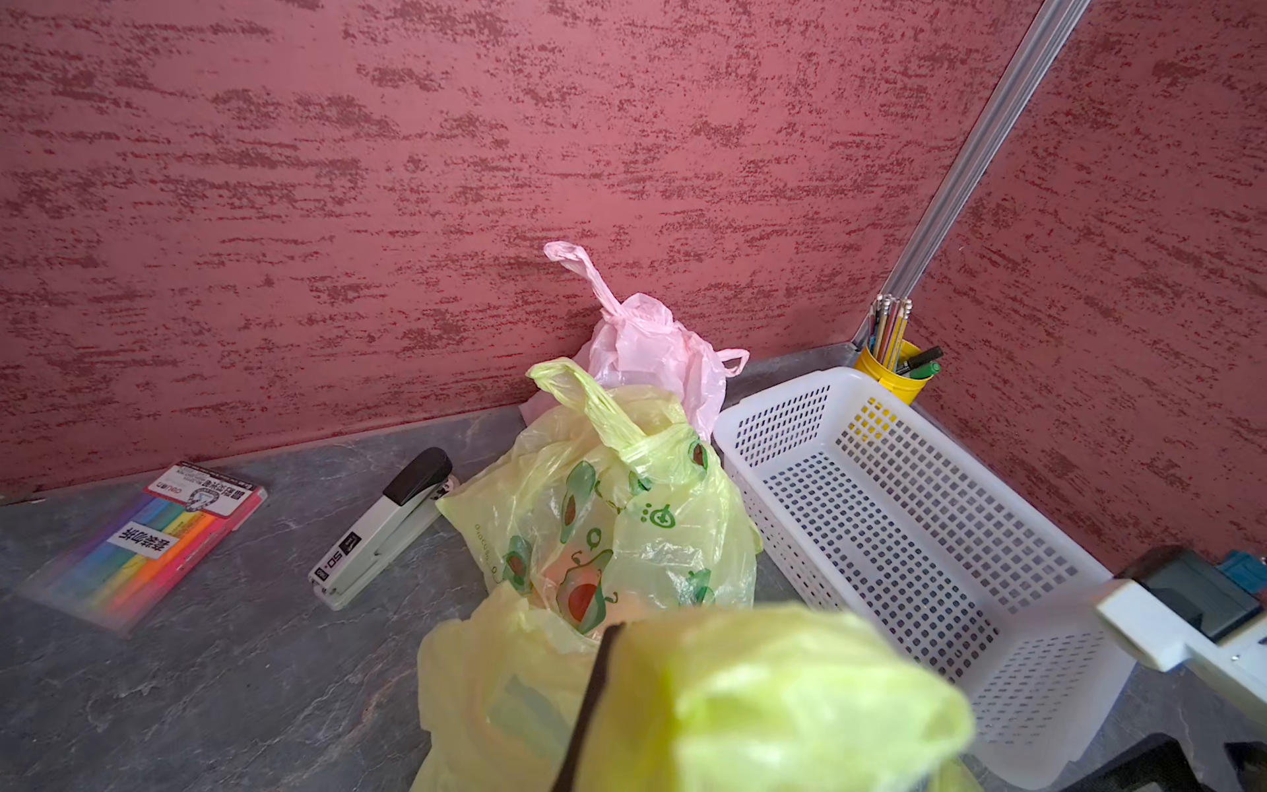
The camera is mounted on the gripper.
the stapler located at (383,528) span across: 53 millimeters.
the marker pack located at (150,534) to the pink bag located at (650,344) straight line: 477 millimeters.
